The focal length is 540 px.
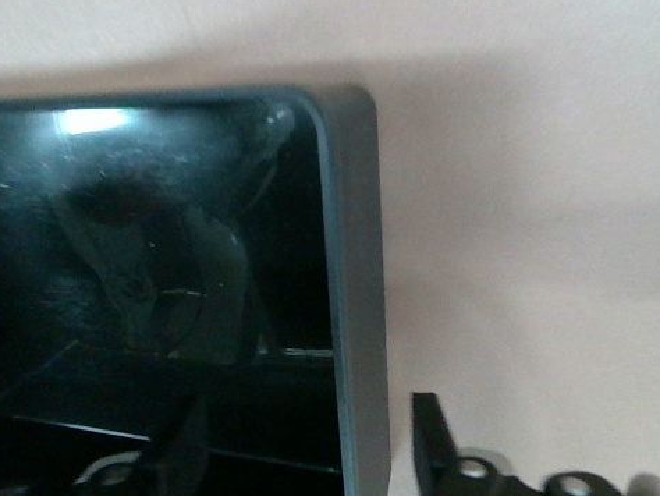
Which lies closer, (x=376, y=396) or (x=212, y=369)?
(x=376, y=396)

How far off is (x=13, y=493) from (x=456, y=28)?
0.204 metres

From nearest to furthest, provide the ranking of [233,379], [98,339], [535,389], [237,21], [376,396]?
1. [376,396]
2. [237,21]
3. [535,389]
4. [233,379]
5. [98,339]

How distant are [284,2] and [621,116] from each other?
0.146 m

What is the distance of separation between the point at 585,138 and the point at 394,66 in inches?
3.27

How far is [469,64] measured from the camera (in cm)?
21.4

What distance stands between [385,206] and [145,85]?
0.129 m

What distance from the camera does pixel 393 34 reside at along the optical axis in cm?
21.8

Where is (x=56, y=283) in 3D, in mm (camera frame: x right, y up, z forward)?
(-155, -20, 309)

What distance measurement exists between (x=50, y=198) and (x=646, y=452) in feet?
1.063

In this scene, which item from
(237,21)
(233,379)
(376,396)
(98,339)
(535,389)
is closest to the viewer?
(376,396)

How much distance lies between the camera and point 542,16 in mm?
200

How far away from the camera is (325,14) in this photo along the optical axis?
223mm

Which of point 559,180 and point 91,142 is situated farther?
point 91,142

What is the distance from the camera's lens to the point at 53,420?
0.351m

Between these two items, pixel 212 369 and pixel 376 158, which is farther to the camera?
pixel 212 369

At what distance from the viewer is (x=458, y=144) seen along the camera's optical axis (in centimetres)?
22.7

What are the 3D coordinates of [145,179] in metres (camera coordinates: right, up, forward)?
(-0.090, 0.034, 0.263)

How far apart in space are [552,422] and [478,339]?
0.184 ft

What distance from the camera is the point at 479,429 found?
0.276 m

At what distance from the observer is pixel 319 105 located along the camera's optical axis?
131 mm

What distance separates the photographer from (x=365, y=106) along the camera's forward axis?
197 millimetres

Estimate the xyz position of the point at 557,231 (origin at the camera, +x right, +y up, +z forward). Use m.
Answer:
(0.098, 0.007, 0.229)
